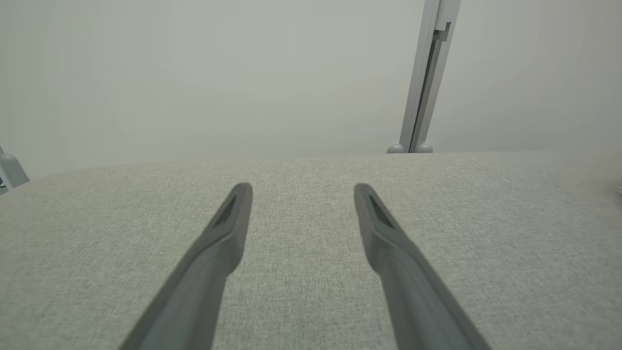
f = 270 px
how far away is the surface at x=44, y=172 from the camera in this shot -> 664 millimetres
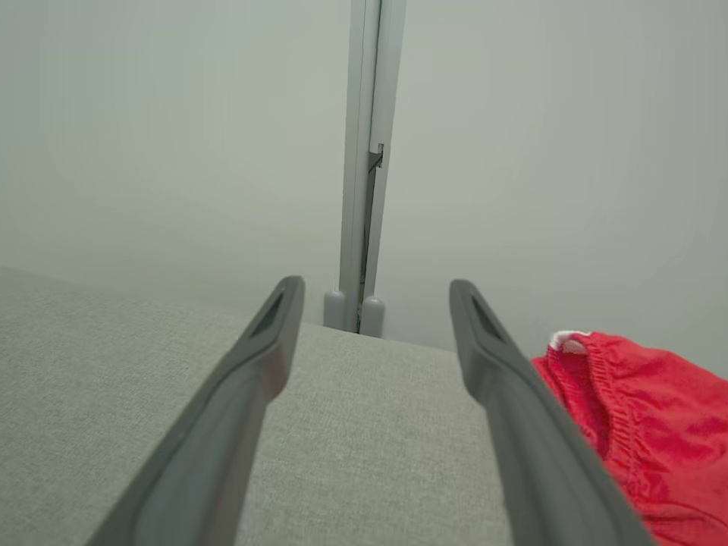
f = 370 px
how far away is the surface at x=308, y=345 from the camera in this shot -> 358 millimetres
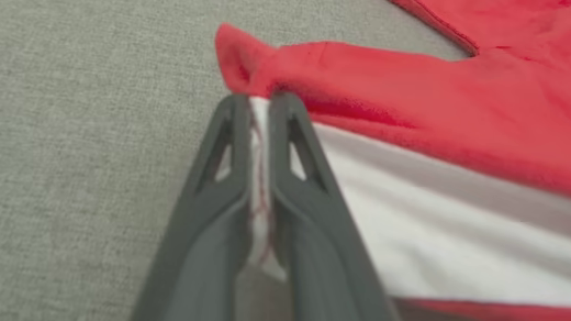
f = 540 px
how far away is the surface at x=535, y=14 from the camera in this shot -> 283 millimetres
